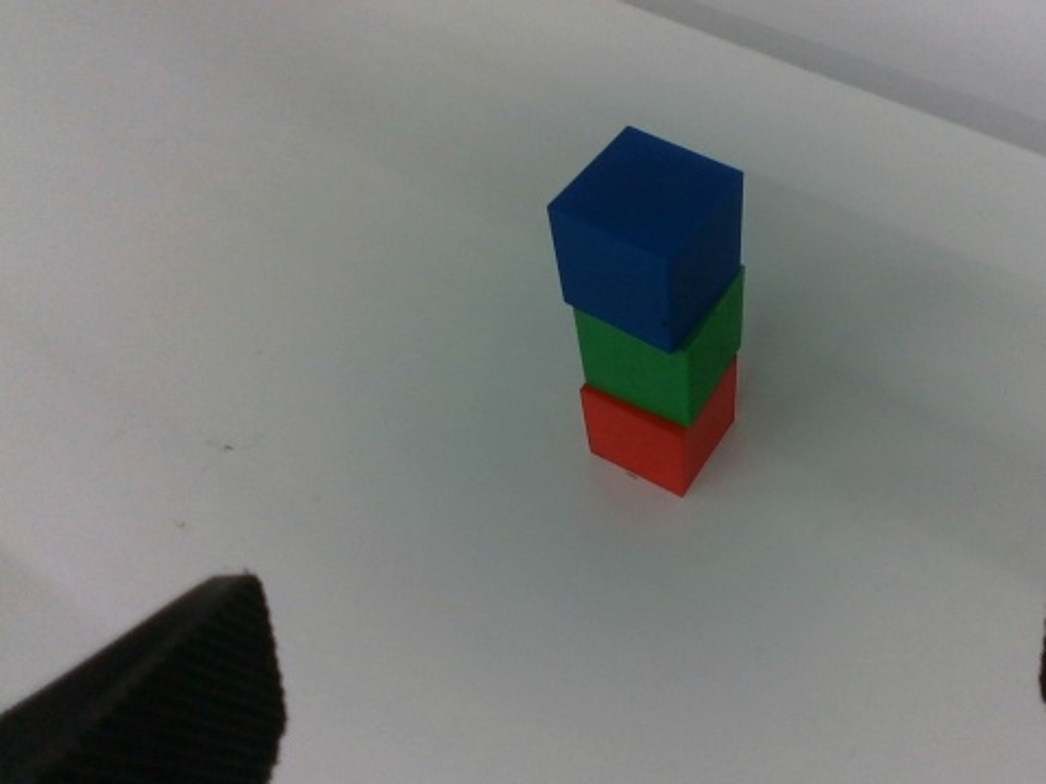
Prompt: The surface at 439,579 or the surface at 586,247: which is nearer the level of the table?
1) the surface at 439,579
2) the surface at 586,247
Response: 1

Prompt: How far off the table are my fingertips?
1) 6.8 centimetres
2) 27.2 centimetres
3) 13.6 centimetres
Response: 2

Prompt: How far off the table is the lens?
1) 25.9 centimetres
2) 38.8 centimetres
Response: 2

